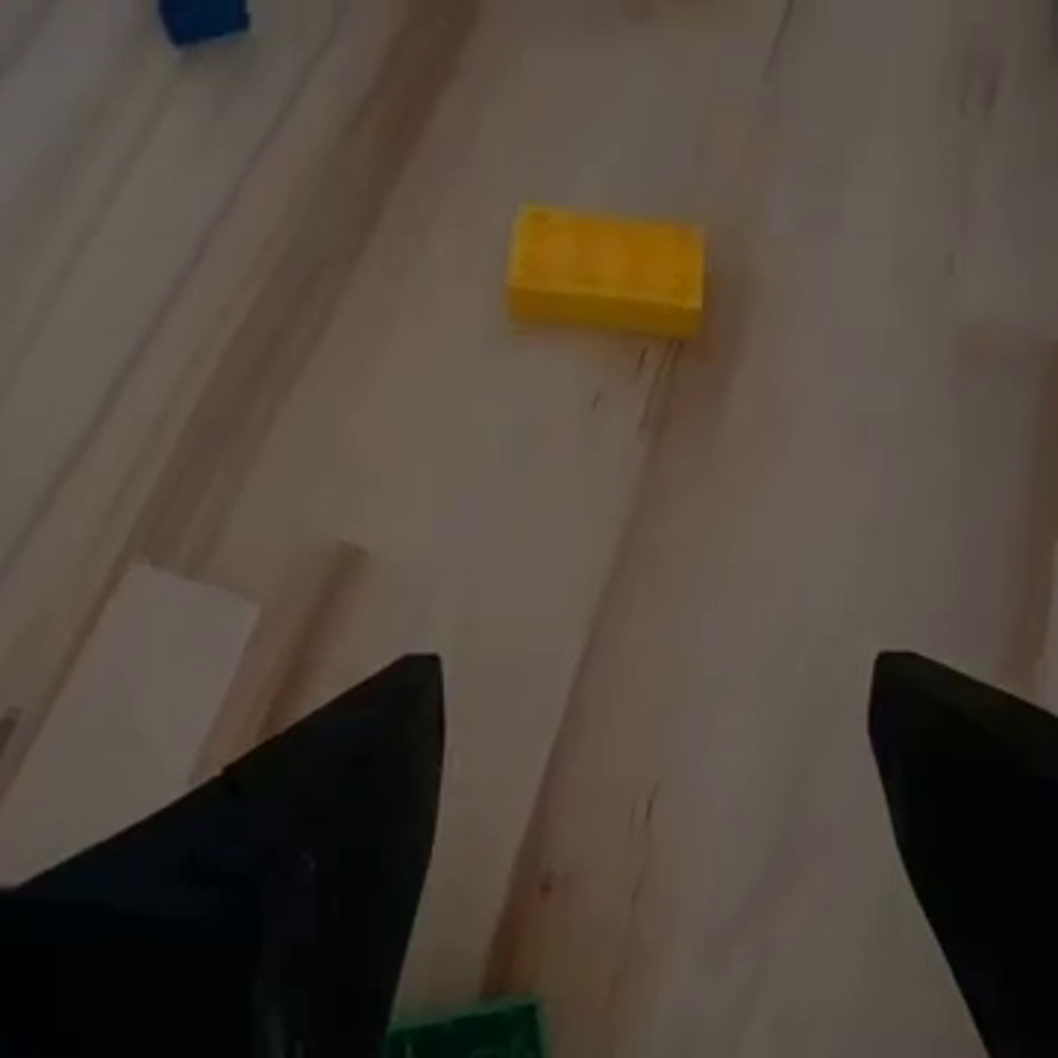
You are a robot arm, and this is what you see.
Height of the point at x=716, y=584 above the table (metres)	0.000
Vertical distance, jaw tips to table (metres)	0.168
